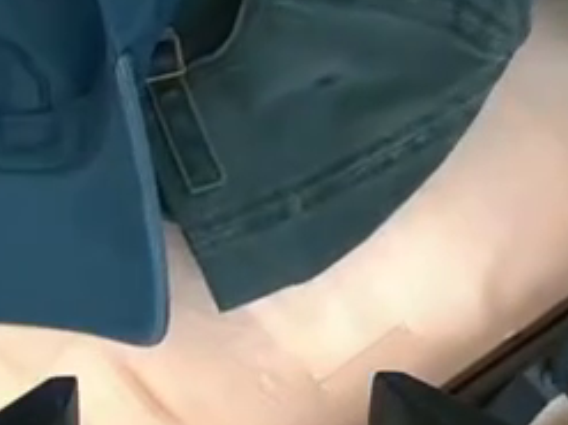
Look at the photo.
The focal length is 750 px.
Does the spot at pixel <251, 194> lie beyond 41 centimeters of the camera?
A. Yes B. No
B. No
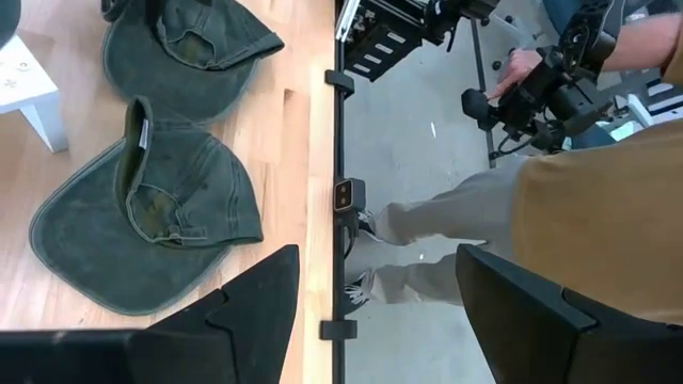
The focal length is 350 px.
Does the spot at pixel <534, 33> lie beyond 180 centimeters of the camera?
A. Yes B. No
A. Yes
